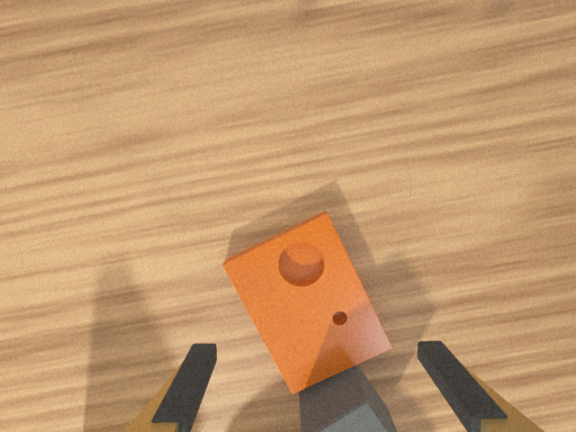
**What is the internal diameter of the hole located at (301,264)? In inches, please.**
1in.

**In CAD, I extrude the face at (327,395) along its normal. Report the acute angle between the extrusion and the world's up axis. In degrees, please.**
90 degrees.

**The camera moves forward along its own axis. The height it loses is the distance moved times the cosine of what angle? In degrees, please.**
8 degrees.

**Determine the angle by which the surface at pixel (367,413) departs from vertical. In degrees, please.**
89 degrees.

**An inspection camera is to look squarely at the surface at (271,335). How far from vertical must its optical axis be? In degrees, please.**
0 degrees.

